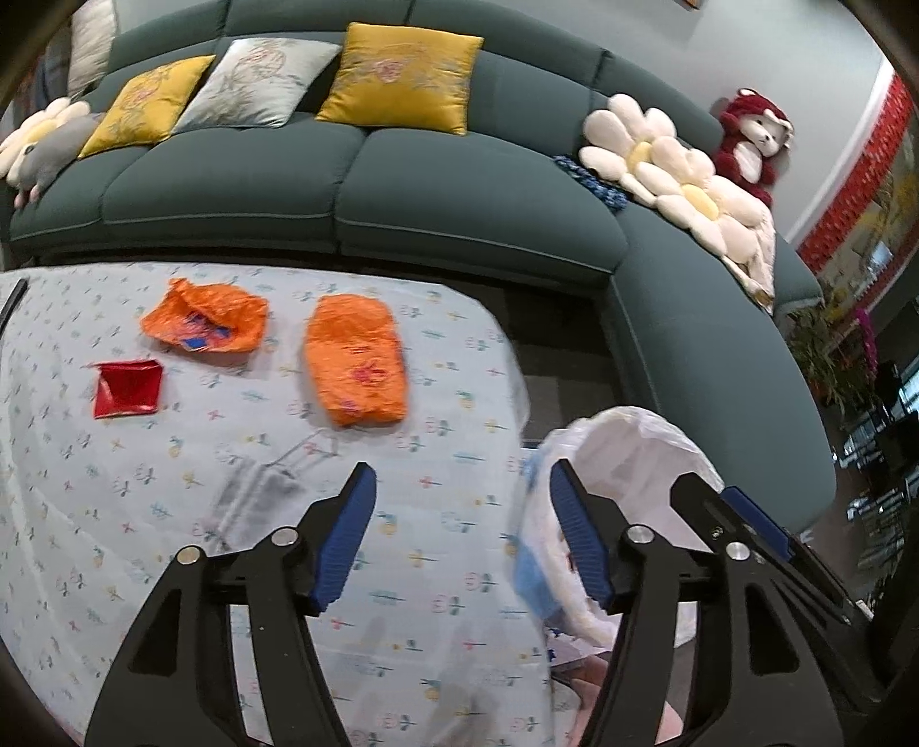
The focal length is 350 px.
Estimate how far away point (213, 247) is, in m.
0.68
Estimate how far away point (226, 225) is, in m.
0.62
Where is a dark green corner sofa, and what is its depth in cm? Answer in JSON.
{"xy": [460, 190], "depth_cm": 69.2}
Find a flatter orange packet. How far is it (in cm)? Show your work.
Pixel: (356, 359)
Endpoints: (306, 367), (402, 353)
Apparent span = sqrt((402 - 306)^2 + (367 - 353)^2) = 97 px
Physical span: about 8.7 cm
Depth = focal length * physical span / apparent span = 350 * 8.7 / 97 = 31.4 cm
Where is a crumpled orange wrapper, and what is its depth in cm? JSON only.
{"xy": [210, 311], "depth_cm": 28.8}
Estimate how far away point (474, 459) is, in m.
0.30
